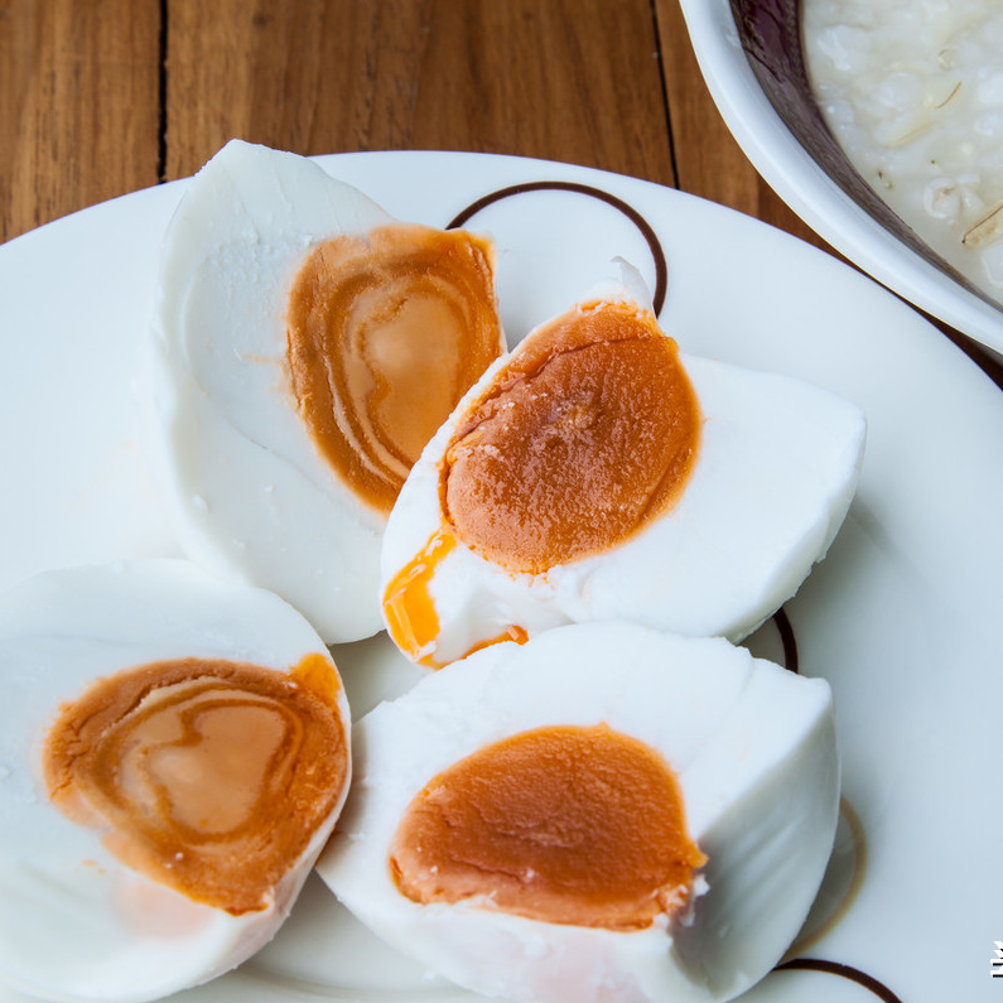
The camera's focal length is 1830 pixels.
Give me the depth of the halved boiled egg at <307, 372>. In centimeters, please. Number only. 22
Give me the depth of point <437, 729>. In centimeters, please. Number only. 20
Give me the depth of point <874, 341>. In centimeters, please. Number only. 23
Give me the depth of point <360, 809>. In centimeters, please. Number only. 20
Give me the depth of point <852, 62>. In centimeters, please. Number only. 24
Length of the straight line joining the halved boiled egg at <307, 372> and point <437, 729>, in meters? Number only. 0.05
